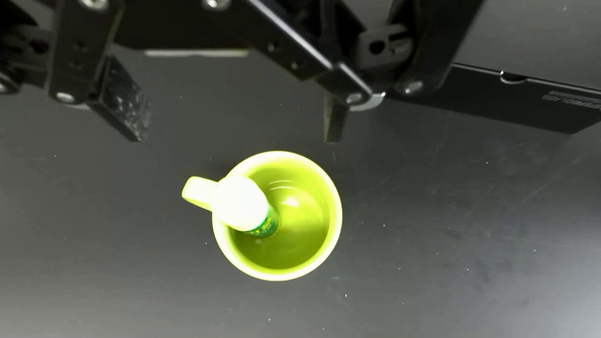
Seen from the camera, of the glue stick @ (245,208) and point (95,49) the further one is the glue stick @ (245,208).
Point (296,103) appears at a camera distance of 36 centimetres.
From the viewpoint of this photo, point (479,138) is 34 centimetres away.
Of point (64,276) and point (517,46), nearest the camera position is point (64,276).
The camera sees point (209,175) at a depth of 34 centimetres.
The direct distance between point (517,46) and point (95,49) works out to 41 centimetres.
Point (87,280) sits 31 centimetres from the camera.
